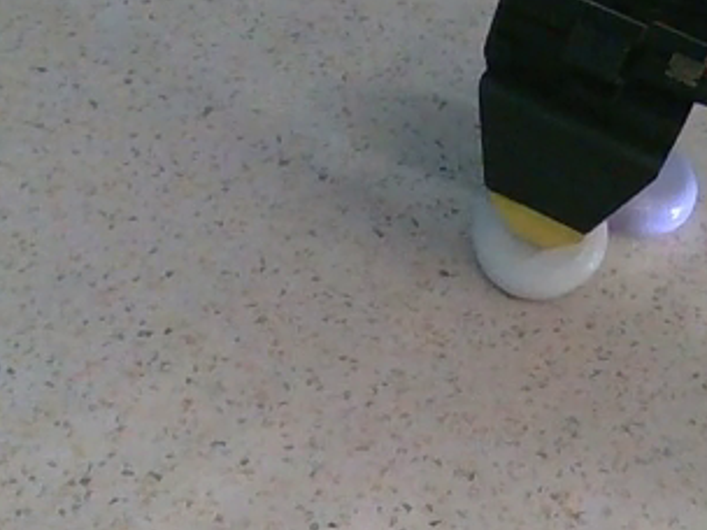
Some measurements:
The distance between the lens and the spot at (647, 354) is 327 mm.
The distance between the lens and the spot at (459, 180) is 383 mm.
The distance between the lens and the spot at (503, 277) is 335 mm.
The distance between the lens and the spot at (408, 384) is 310 mm.
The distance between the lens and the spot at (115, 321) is 320 mm.
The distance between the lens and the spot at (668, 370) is 322 mm.
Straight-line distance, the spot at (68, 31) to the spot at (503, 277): 231 mm.
